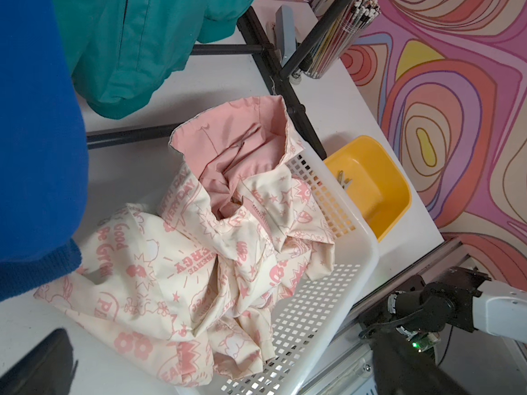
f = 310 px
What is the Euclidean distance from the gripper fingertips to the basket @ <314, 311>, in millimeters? 380mm
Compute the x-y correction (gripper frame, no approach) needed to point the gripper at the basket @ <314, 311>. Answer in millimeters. right: 134mm / down: 265mm
